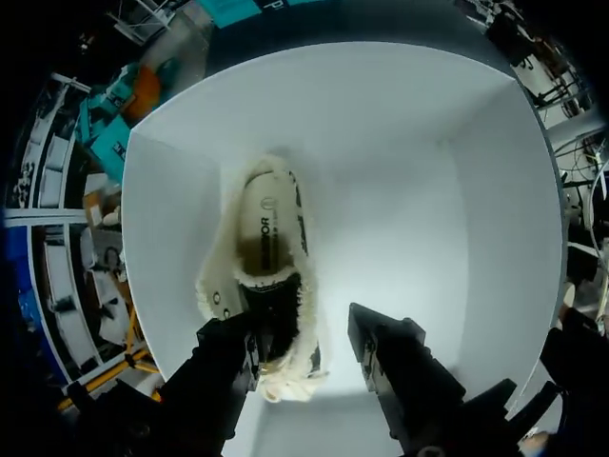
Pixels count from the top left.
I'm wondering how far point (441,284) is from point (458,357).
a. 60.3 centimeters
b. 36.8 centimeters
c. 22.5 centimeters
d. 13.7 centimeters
d
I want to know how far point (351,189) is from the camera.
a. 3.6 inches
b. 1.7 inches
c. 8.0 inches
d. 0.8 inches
c
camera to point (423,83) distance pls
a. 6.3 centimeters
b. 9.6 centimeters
b
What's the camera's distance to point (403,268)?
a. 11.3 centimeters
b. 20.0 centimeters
b
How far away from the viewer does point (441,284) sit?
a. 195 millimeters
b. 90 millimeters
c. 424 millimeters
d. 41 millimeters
a
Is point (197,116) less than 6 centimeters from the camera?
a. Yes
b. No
b
